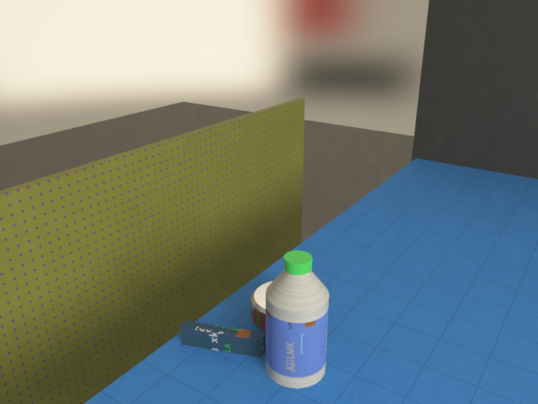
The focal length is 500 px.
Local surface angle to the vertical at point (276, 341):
0°
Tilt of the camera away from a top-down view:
67°
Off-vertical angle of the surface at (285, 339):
0°
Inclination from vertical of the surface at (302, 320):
0°
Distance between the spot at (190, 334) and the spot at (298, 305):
169 millimeters
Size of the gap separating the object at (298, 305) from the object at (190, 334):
7 millimeters
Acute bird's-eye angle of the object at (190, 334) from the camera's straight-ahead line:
76°
